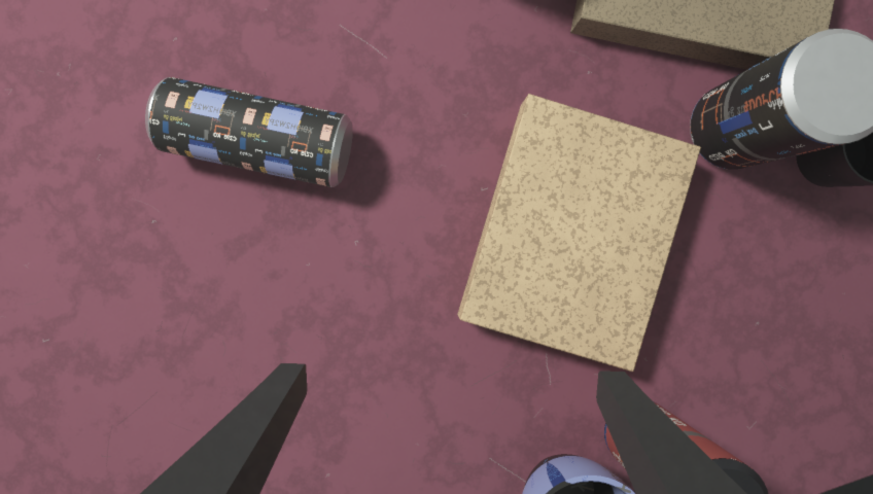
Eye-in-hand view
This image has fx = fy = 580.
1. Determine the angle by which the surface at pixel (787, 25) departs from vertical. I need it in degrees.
90°.
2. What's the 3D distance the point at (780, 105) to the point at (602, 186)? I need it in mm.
118 mm.
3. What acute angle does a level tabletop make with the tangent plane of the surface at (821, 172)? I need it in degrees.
85°.
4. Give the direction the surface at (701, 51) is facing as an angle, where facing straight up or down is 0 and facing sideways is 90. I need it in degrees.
90°.
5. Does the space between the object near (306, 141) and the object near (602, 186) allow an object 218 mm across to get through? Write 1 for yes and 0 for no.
0
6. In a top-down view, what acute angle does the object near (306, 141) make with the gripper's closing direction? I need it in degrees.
11°.
